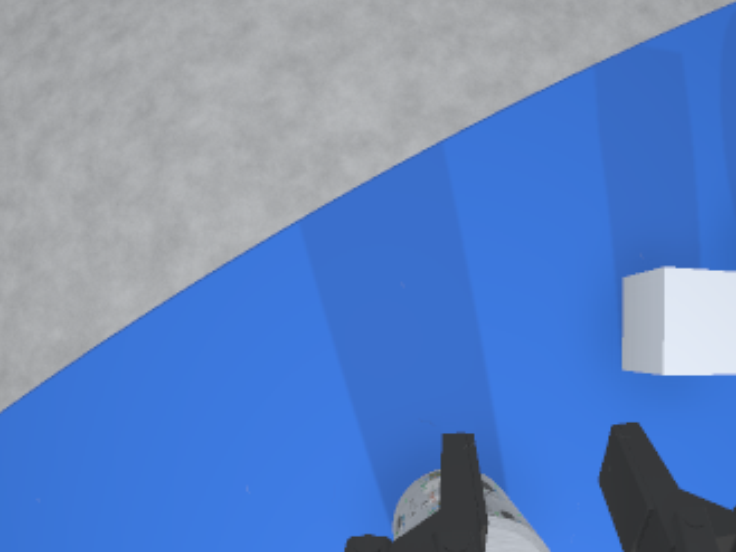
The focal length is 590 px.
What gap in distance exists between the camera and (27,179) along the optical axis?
105.9 cm

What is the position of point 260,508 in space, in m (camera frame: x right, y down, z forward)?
(-0.068, 0.143, 0.345)

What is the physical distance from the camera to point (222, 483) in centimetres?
34.7

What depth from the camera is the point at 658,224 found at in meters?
0.357

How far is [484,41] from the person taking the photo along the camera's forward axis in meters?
1.063

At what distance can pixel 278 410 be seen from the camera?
351 mm

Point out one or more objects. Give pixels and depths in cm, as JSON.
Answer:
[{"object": "cube", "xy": [685, 322], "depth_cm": 29.2}]

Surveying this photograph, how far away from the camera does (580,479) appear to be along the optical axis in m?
0.341

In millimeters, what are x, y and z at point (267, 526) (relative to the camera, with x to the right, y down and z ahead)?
(-65, 155, 344)

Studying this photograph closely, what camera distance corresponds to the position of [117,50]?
1.082 metres

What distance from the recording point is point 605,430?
34.4 centimetres
